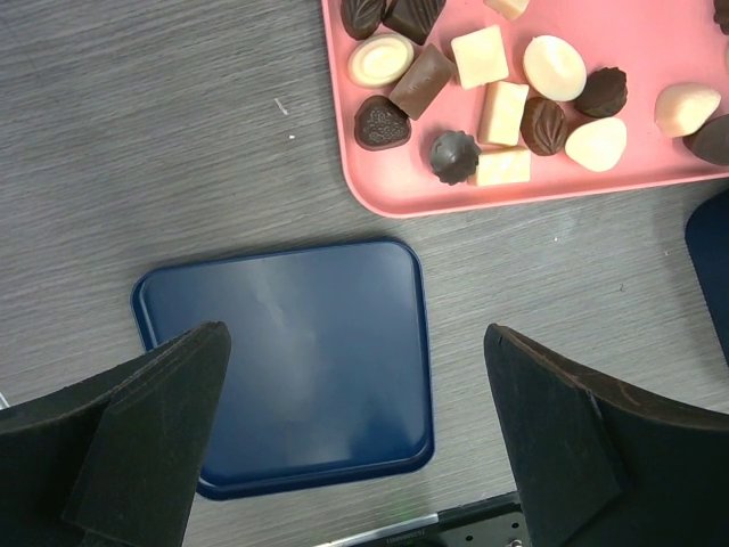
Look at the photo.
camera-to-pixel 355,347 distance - 31.3 centimeters
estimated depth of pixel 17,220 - 26.7 centimeters
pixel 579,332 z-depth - 32.4 centimeters
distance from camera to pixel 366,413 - 33.1 centimeters
